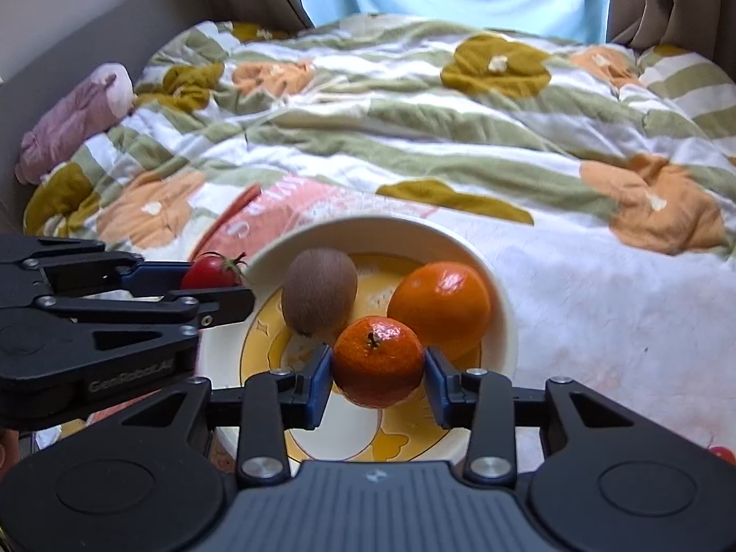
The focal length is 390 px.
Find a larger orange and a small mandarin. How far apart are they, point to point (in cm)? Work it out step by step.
Larger orange: at (439, 307), depth ~ 20.7 cm
Small mandarin: at (377, 359), depth ~ 12.4 cm
Offset in the image plane ~ 3.5 cm
Depth offset = 20.7 - 12.4 = 8.3 cm
Distance = sqrt(offset in the image plane**2 + depth offset**2) = sqrt(3.5**2 + 8.3**2) = 9.0 cm
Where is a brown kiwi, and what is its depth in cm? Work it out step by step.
Position in the image: (320, 290)
Edges: (306, 336), (330, 247)
Size in the image = sqrt((330 - 306)**2 + (336 - 247)**2) = 92 px
Real size ~ 6.3 cm
Distance = focal length * real size / size in the image = 390 * 6.3 / 92 = 26.7 cm
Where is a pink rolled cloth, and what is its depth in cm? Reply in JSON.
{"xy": [77, 119], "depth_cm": 73.4}
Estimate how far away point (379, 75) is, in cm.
85.7
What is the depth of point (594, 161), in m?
0.585
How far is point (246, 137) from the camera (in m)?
0.835
